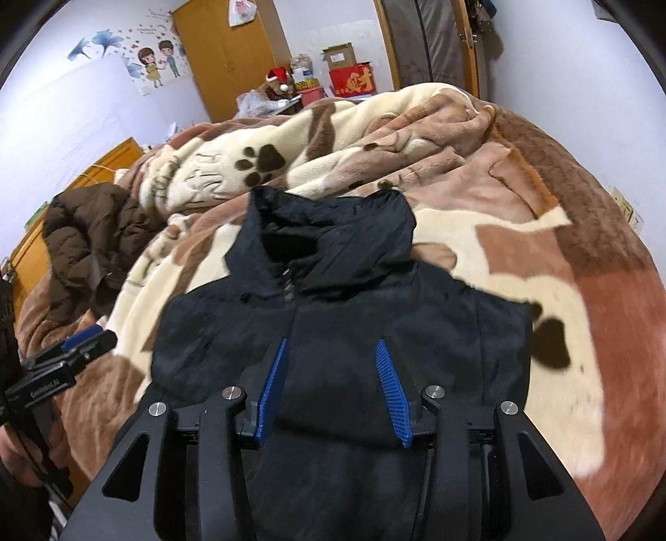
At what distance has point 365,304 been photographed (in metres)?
0.305

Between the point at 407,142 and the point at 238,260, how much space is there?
0.431 meters

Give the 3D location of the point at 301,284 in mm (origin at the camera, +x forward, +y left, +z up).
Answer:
(344, 40, -7)

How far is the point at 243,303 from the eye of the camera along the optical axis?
36.3 centimetres

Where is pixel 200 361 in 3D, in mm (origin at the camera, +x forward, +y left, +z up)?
(306, 179, -112)

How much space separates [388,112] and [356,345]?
0.605 m

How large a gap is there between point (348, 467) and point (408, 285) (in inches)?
8.45

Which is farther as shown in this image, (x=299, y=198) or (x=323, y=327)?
(x=299, y=198)

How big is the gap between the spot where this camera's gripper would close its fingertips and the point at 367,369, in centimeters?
13.8

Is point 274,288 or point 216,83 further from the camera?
point 216,83

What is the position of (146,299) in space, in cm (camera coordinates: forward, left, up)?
(48.4, 43.3, -4.7)

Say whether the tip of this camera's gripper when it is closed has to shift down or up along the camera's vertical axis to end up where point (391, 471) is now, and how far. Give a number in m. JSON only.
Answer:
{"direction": "down", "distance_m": 0.141}

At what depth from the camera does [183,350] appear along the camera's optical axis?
32.4 centimetres

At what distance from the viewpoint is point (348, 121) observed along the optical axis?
1.862ft

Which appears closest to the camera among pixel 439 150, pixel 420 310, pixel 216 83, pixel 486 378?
pixel 486 378

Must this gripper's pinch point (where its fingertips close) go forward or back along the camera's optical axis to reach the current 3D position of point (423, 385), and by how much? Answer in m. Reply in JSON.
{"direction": "back", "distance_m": 0.052}

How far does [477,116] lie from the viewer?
1.766ft

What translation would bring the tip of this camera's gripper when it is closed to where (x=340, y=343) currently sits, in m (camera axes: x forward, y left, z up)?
(0.149, -0.009, -0.035)

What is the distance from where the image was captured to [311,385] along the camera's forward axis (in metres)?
0.249

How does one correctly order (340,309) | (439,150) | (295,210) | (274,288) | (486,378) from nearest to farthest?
1. (486,378)
2. (340,309)
3. (274,288)
4. (295,210)
5. (439,150)

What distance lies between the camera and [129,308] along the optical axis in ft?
1.584

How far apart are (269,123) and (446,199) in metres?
0.513

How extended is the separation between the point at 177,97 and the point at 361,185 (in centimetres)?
217.2

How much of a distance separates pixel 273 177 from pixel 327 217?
0.935ft

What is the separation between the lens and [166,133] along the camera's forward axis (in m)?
1.471

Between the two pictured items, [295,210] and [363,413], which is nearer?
[363,413]

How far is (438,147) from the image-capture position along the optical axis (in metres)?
0.505
